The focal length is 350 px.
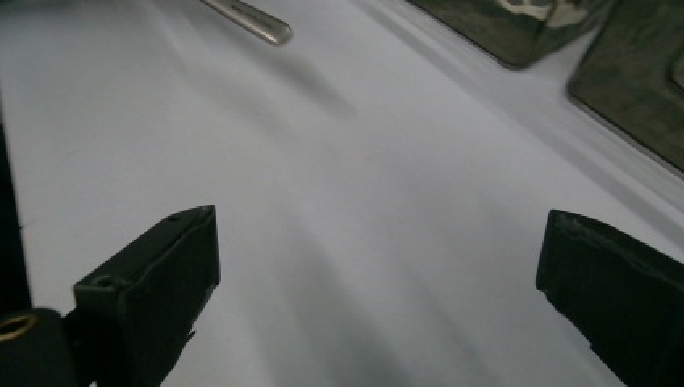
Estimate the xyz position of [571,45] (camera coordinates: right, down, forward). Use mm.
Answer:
(135, -86, 203)

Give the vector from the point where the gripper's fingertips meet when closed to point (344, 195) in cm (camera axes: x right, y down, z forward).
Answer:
(-0.8, -0.5, 5.2)

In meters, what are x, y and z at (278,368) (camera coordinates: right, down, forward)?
(-0.023, 0.064, 0.128)

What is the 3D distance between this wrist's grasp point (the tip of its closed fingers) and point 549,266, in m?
0.051

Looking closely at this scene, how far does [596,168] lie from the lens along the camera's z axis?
16.0 cm

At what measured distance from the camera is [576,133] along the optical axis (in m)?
0.171

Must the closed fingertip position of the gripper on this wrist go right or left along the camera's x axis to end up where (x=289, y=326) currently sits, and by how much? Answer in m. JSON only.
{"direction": "left", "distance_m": 0.029}

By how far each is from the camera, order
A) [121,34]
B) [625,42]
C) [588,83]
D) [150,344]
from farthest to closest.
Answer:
1. [121,34]
2. [588,83]
3. [625,42]
4. [150,344]

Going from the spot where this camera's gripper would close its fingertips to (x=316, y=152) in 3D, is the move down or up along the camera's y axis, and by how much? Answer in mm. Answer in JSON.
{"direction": "up", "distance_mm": 28}

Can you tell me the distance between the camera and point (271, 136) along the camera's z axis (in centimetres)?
18.9

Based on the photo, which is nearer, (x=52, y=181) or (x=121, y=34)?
(x=52, y=181)

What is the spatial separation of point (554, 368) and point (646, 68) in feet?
0.412

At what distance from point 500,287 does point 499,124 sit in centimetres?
8.5

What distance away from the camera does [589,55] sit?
16.1 cm

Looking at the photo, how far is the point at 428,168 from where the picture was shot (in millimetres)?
168

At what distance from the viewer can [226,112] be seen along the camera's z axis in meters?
0.202

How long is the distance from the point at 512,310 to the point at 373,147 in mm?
95

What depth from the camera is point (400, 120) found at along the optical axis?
0.609ft

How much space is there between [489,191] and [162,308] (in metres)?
0.139

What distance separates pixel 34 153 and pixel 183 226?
0.631ft

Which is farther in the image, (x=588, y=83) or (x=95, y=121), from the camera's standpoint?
(x=95, y=121)

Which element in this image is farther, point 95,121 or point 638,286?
point 95,121

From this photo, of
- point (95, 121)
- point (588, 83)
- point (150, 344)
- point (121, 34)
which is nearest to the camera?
point (150, 344)

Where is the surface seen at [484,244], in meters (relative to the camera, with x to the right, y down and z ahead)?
(0.060, 0.021, 0.146)

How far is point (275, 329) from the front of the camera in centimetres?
13.6

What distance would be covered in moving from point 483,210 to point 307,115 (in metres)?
0.104

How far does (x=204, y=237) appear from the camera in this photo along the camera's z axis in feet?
0.260
